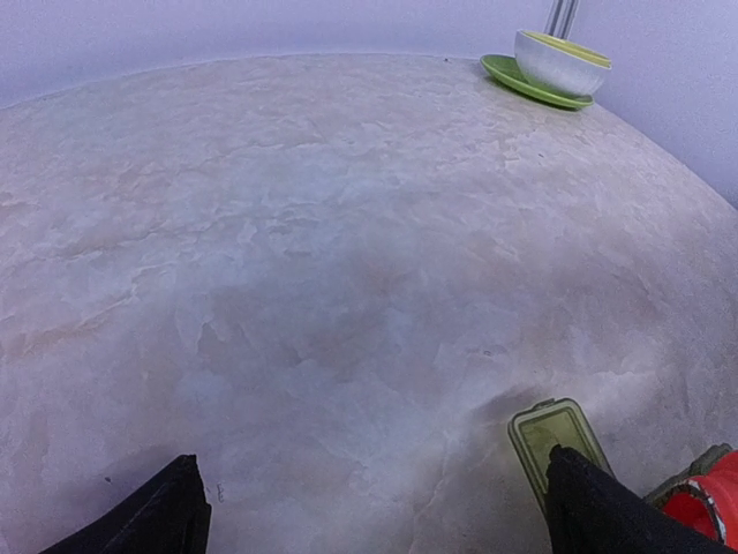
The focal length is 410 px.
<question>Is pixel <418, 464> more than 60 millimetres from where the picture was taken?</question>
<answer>yep</answer>
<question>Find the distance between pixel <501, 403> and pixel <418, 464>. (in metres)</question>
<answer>0.040</answer>
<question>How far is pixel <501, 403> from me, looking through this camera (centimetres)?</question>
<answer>13.8</answer>
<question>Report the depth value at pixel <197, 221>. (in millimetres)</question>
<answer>184</answer>
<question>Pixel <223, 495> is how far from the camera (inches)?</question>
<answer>4.0</answer>
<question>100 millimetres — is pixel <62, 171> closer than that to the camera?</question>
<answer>nope</answer>
